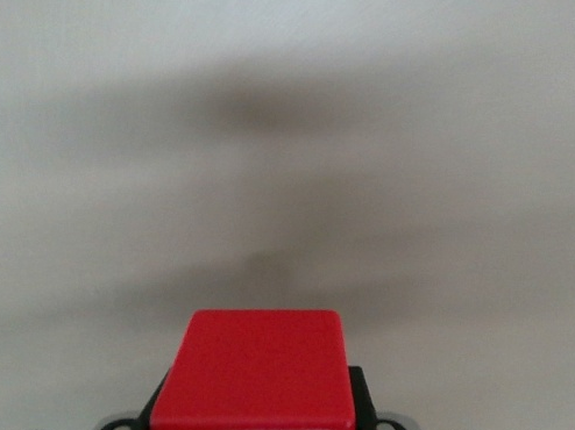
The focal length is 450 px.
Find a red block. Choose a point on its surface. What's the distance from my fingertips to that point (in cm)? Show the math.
Where the fingertips would meet: at (265, 389), depth ≈ 16.4 cm
Red block: at (251, 416), depth ≈ 10.5 cm
Forward = object depth − fingertip depth = 10.5 − 16.4 = -5.9 cm
Right of the fingertips ≈ 0.1 cm
Down from the fingertips ≈ -1.6 cm
Total distance = √(forward² + right² + down²) = √((-5.9)² + 0.1² + (-1.6)²) = 6.1 cm
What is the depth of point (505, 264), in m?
0.215
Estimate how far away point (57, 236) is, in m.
0.201
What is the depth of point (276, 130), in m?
0.187
